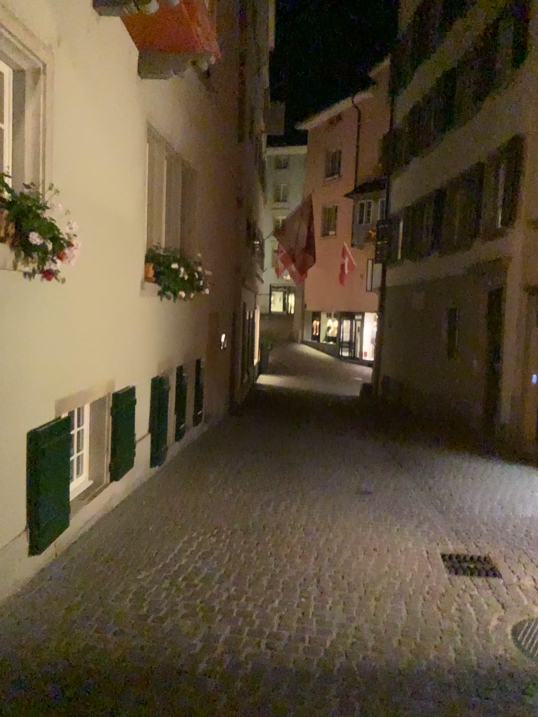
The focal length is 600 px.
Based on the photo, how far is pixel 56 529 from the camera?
423 cm

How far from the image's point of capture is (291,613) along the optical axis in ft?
11.8

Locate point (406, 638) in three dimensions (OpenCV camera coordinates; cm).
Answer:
(78, 162, 338)

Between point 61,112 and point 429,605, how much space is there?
403cm

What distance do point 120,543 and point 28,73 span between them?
3.34 metres

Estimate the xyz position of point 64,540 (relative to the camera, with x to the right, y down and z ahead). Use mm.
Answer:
(-1508, 1409, 4449)

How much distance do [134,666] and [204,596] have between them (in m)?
0.86

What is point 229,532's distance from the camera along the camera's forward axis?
195 inches

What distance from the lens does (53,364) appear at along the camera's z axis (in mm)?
4145

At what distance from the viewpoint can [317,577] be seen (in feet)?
13.7

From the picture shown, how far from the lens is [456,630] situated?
139 inches

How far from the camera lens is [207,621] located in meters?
3.42

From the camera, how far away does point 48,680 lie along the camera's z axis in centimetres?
276

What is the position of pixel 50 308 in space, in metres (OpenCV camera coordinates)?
(-1.46, -0.29, 4.04)

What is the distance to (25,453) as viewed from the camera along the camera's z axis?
3721 millimetres

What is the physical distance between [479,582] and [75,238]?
3863 mm
